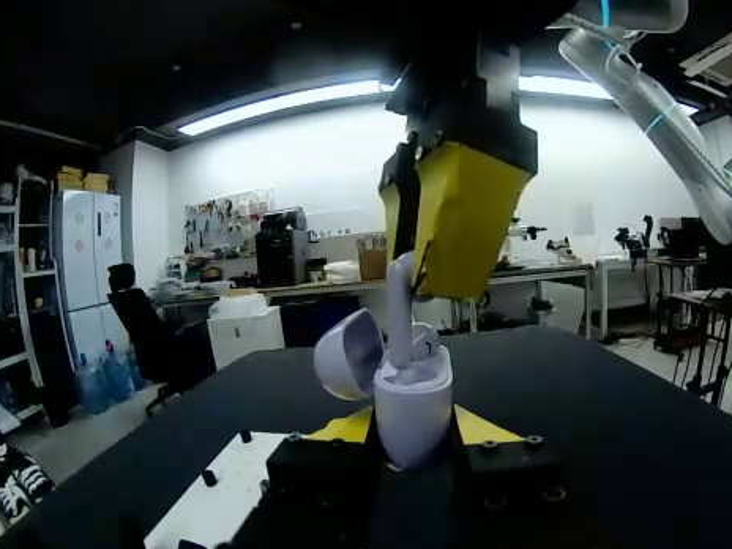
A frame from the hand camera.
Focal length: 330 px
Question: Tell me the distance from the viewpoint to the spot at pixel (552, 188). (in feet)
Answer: 9.3 feet

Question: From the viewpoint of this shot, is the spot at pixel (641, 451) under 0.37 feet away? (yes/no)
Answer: no

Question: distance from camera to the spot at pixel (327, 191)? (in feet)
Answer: 10.4 feet

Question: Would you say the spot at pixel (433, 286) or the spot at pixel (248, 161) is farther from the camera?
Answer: the spot at pixel (248, 161)

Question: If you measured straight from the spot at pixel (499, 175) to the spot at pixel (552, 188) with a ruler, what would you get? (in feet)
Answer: 11.2 feet

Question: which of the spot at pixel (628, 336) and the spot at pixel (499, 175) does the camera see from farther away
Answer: the spot at pixel (628, 336)

